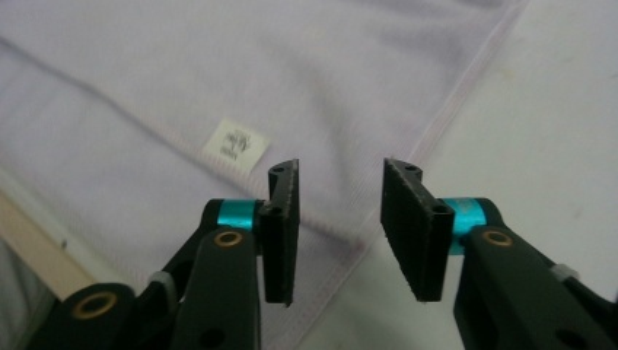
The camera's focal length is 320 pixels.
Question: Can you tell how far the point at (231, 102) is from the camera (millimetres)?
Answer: The camera is 174 mm from the point at (231, 102).

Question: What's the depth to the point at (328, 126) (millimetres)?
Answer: Looks like 159 mm.

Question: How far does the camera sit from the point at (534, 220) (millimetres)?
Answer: Estimated at 123 mm.

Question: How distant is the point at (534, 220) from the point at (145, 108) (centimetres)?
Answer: Close to 19.7 cm.

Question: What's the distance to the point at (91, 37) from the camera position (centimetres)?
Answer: 22.6 cm or so.

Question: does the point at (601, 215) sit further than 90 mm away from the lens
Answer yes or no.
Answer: yes

